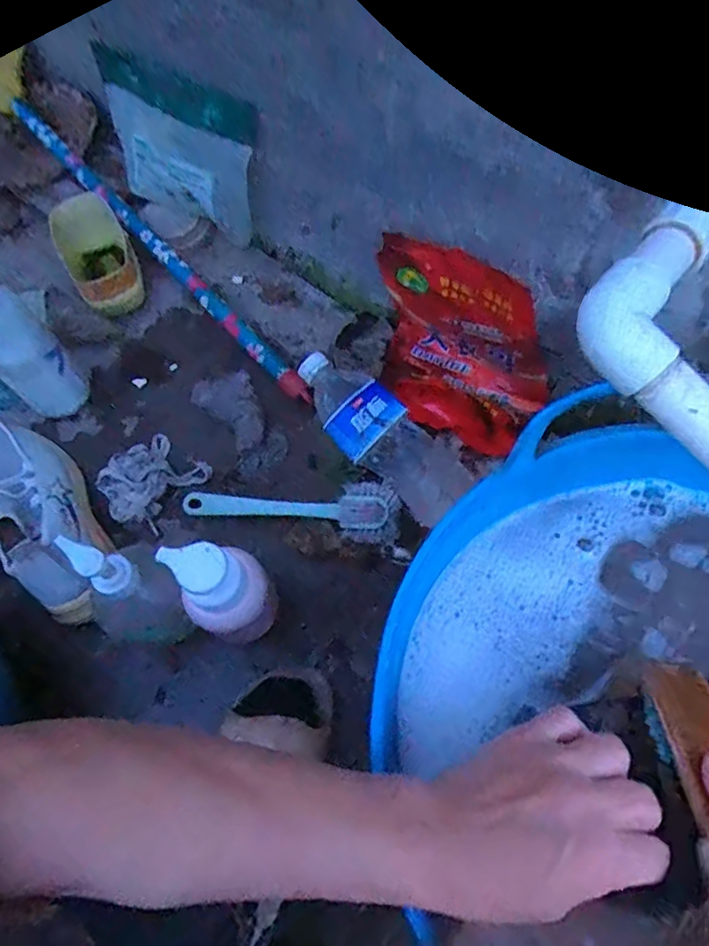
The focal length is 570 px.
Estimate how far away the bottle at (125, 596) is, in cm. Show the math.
Edge pixels: (55, 539), (194, 629)
Actual size across the view ~ 13.3 cm
Apparent size = sqrt((194 - 55)**2 + (629 - 539)**2) = 166 px
Depth = focal length * actual size / apparent size = 570 * 13.3 / 166 = 45.7 cm
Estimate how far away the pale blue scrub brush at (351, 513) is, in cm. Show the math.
Edge pixels: (186, 495), (398, 529)
Actual size across the view ~ 21.0 cm
Apparent size = sqrt((398 - 186)**2 + (529 - 495)**2) = 215 px
Depth = focal length * actual size / apparent size = 570 * 21.0 / 215 = 55.7 cm
